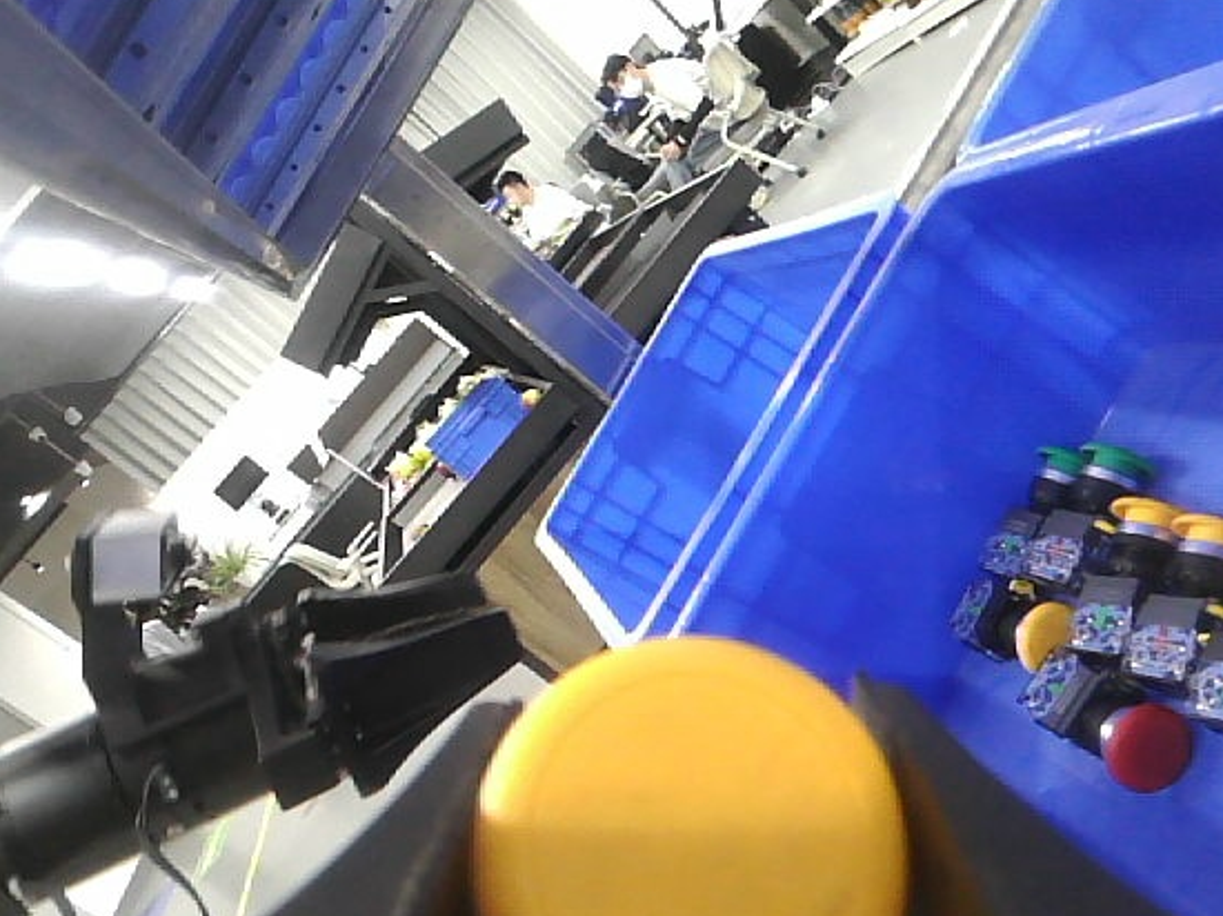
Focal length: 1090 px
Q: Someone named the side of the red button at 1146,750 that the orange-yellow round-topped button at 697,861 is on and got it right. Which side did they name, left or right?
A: left
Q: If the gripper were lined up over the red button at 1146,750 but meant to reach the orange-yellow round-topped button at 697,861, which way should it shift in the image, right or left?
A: left
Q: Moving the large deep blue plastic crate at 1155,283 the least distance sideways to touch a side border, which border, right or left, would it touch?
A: right
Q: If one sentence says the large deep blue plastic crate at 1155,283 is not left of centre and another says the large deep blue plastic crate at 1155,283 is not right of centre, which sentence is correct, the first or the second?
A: the first
